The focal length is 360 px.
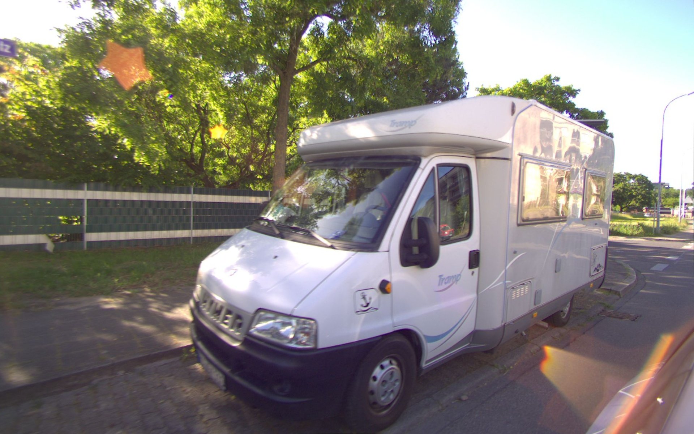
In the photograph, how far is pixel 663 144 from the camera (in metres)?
22.7

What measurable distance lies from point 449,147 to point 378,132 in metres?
0.59

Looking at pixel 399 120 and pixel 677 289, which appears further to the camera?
pixel 677 289

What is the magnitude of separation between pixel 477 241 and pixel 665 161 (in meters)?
27.8

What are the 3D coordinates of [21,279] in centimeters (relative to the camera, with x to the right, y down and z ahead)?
(-459, 91, 512)

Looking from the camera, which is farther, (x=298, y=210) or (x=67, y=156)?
(x=67, y=156)

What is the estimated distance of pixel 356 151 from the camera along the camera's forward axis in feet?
10.9

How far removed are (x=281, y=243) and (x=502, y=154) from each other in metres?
2.04

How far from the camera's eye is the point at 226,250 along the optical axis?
10.2 ft

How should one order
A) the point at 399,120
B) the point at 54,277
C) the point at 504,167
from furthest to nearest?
the point at 54,277 → the point at 504,167 → the point at 399,120

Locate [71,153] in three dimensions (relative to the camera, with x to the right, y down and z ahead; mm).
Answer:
(-7145, -1504, 9471)

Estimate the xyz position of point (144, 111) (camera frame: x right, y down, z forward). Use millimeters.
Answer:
(-3223, -1581, 5827)

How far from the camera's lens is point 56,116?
8283mm

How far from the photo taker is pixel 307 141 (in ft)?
12.5

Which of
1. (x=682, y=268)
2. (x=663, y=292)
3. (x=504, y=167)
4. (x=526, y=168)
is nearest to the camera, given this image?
(x=504, y=167)

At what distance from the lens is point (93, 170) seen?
10708 mm

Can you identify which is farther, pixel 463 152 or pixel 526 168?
pixel 526 168

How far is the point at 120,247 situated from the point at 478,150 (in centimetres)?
920

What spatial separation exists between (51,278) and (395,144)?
5.31 metres

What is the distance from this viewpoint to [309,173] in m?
4.03

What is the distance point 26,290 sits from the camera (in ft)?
15.6

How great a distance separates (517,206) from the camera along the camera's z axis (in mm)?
3303

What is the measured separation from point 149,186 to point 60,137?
7.29 feet
